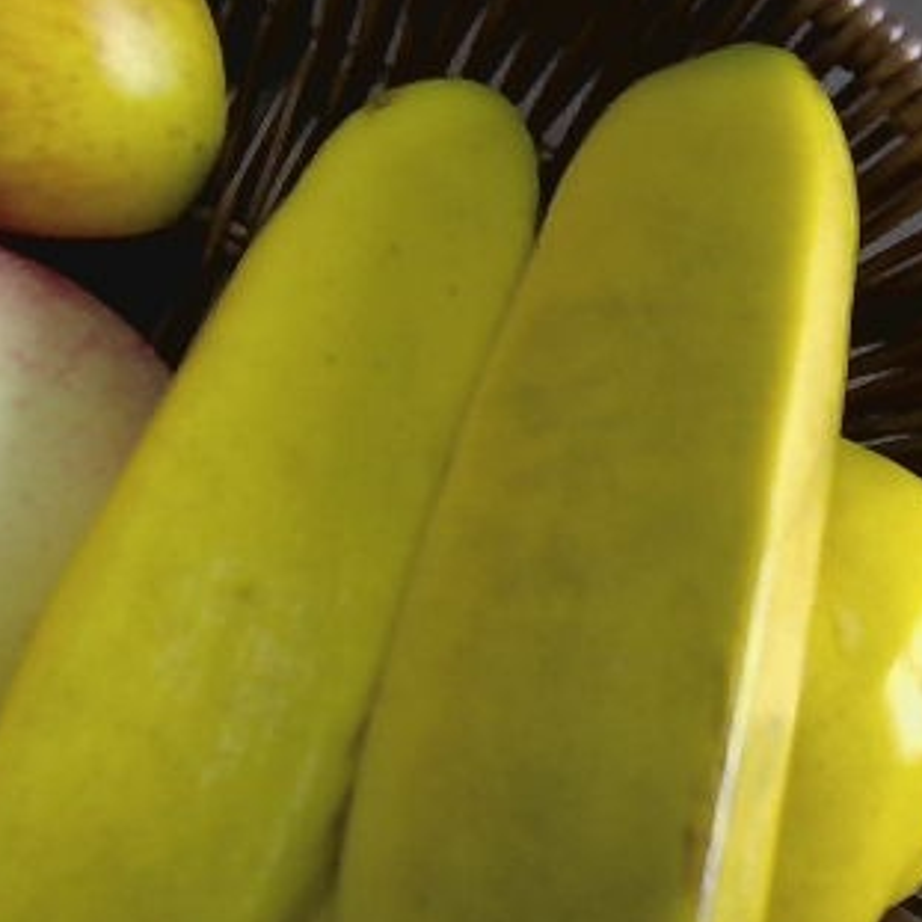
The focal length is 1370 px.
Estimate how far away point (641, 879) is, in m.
0.118
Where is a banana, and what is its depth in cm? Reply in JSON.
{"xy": [570, 772], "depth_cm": 12.1}
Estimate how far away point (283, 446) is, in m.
0.142
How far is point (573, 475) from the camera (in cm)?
13.1
